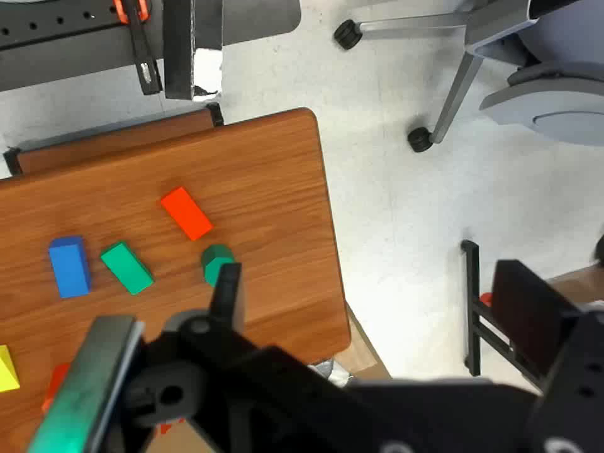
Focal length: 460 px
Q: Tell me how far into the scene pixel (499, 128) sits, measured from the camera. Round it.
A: Depth: 142 cm.
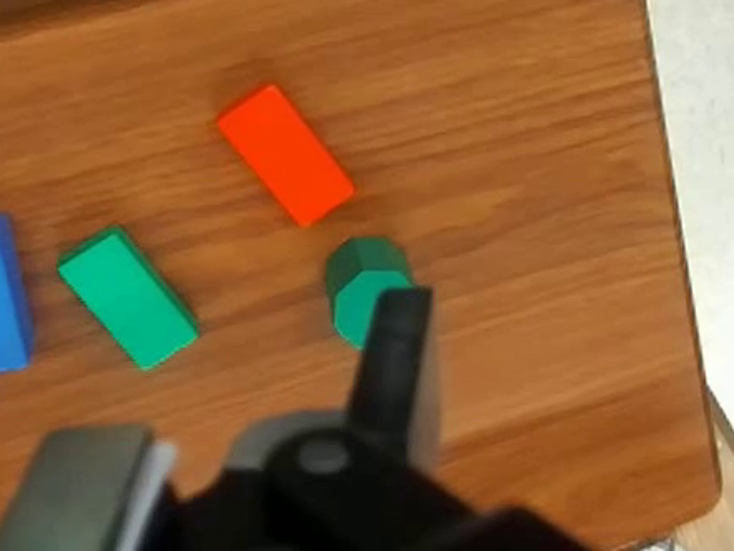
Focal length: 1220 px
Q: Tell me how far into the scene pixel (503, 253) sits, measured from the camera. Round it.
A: Depth: 57 cm.
